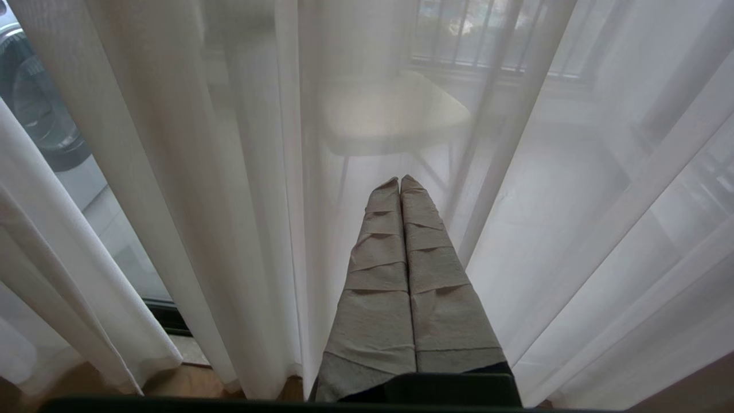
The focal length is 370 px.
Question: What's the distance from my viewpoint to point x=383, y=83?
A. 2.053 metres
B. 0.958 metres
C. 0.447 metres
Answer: C

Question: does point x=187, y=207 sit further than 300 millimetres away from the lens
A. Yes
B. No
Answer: A

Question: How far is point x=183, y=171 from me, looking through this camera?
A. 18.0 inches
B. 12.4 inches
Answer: A

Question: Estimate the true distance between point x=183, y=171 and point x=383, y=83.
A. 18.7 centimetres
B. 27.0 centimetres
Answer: B

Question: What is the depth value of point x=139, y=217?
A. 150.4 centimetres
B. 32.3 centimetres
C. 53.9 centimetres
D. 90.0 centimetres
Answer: C

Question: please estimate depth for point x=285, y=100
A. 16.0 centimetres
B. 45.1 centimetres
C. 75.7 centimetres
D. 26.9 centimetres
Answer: B

